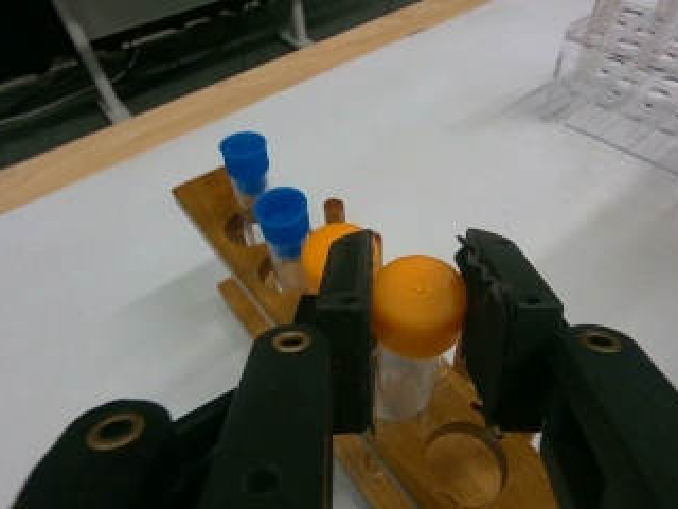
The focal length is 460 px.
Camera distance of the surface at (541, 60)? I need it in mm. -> About 432 millimeters from the camera.
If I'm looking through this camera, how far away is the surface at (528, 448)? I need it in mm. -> Close to 121 millimeters.
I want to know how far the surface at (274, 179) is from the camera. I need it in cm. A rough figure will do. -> 35 centimeters, roughly.
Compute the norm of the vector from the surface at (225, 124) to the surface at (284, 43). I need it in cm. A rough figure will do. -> They're about 171 centimeters apart.
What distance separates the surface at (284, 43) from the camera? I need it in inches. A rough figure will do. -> The camera is 76 inches from the surface at (284, 43).
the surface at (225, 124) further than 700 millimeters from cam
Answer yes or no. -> No.
